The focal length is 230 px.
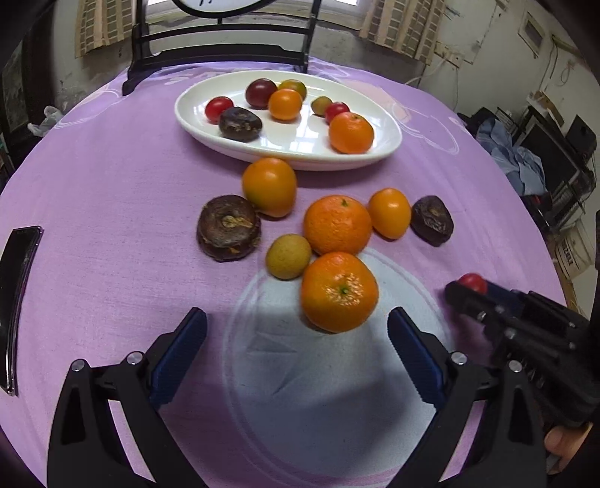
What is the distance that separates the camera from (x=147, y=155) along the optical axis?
0.179 metres

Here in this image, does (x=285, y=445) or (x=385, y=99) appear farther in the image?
(x=385, y=99)

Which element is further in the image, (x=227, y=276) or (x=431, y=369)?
(x=227, y=276)

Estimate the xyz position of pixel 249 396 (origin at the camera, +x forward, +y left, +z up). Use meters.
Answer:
(0.100, 0.025, -0.077)

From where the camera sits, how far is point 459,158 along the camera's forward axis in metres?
0.292

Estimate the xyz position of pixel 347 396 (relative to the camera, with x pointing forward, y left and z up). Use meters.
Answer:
(0.107, -0.028, -0.083)

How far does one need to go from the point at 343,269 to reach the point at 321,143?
0.517 feet

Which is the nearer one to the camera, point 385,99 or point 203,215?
point 203,215

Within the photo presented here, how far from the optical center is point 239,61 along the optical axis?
359 mm

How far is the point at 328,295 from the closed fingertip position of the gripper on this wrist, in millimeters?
28

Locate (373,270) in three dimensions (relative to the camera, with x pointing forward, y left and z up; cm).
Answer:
(15.4, -5.4, -1.6)

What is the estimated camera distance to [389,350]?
12.5 centimetres

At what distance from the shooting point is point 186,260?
0.134m

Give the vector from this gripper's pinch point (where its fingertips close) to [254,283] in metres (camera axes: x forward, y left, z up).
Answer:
(0.005, 0.025, 0.013)

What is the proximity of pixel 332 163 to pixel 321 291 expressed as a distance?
0.098 metres

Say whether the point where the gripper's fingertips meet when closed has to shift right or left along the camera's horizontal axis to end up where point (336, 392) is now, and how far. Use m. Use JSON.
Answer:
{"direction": "right", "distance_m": 0.023}

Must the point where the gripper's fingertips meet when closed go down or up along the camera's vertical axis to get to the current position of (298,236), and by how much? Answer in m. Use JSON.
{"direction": "up", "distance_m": 0.041}

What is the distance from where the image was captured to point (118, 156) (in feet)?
0.565

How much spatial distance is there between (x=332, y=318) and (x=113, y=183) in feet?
0.693

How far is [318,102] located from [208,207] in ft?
0.658

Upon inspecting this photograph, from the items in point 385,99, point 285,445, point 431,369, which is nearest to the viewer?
point 431,369

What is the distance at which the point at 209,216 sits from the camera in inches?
5.18

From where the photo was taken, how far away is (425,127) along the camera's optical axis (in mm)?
317

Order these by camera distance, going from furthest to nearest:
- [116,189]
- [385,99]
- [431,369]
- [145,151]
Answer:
[385,99], [145,151], [116,189], [431,369]

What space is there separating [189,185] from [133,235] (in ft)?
0.197

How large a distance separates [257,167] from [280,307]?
0.290ft

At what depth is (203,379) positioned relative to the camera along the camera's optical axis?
100mm
